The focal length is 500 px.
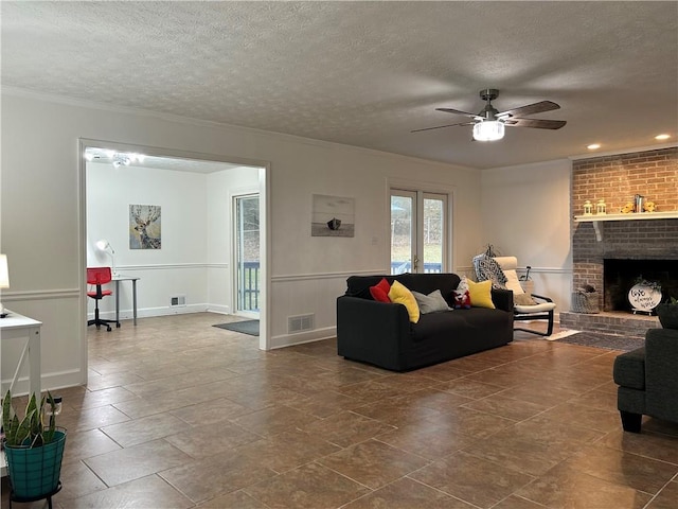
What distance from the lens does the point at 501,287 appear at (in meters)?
6.88

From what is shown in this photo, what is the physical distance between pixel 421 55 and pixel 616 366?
2.40 metres

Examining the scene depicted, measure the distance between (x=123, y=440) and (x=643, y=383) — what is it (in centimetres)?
323

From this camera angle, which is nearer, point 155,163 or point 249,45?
point 249,45

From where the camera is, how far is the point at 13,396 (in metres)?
3.98

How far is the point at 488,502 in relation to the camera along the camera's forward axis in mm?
2324

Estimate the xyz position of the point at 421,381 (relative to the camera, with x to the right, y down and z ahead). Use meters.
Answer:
(0.72, 1.11, 4.41)

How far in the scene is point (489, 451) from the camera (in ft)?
9.50

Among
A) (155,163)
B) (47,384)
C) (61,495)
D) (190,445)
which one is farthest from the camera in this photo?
(155,163)

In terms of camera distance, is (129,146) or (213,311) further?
(213,311)

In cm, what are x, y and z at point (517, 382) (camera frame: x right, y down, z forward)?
(155, 111, 435)

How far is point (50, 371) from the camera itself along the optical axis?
13.9 ft

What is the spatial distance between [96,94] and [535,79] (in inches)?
139

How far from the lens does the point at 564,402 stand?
3.78m

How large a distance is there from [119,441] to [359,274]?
4.13m

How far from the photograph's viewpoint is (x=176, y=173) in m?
8.69

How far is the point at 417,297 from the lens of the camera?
536 cm

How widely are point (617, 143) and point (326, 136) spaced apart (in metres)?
3.69

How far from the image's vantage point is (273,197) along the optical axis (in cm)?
580

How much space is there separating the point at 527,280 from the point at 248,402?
17.7 feet

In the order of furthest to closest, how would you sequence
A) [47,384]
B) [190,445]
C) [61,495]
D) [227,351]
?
1. [227,351]
2. [47,384]
3. [190,445]
4. [61,495]

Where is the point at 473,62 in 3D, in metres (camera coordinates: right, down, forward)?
(0.93, -1.33, 3.46)

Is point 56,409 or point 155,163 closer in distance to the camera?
point 56,409
